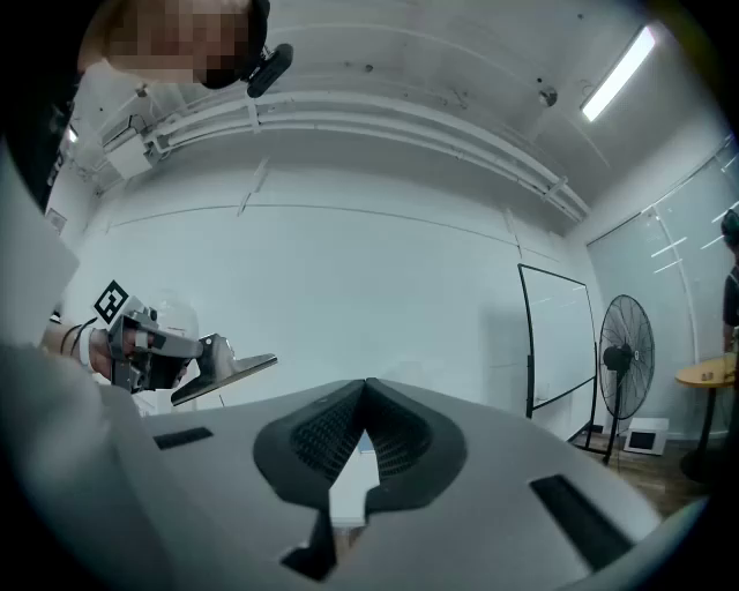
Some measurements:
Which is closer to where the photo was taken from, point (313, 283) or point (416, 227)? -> point (313, 283)
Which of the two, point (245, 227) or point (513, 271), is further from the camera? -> point (513, 271)
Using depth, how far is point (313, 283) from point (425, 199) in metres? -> 1.22 m
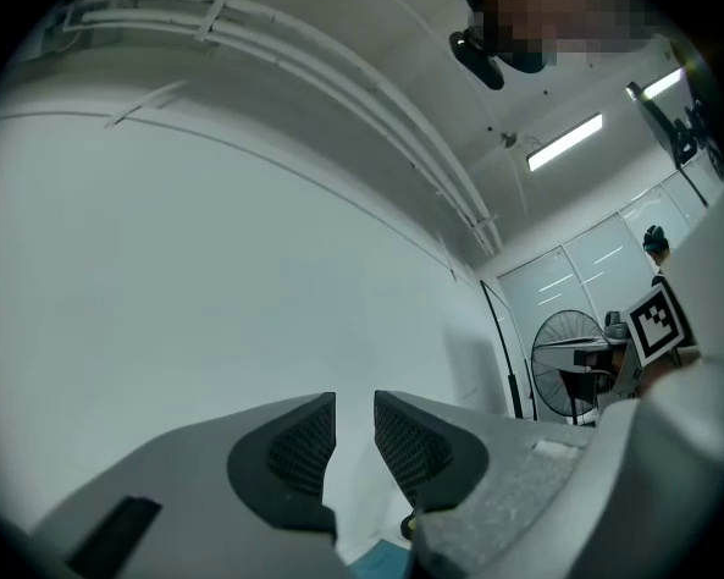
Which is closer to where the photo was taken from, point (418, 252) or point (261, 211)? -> point (261, 211)
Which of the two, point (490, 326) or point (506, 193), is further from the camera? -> point (506, 193)
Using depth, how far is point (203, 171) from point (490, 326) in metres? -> 2.84 m
